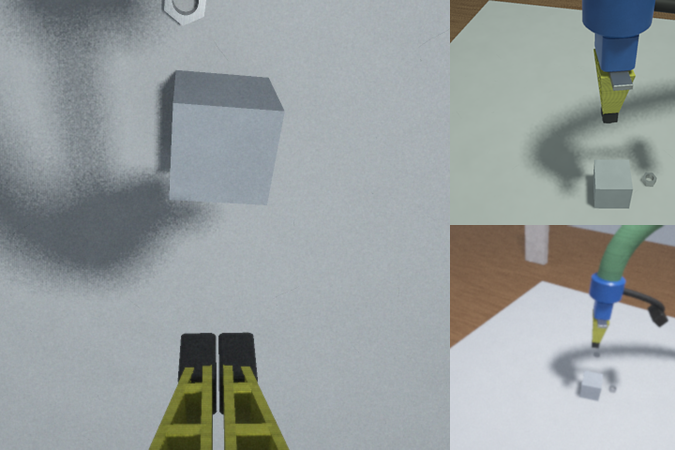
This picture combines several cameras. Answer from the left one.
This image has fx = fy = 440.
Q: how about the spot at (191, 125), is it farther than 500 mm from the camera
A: no
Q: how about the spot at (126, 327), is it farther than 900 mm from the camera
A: no
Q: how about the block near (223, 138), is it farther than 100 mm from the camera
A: yes
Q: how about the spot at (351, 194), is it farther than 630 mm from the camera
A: no
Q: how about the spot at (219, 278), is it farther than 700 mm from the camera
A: no
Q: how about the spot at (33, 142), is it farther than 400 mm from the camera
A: no
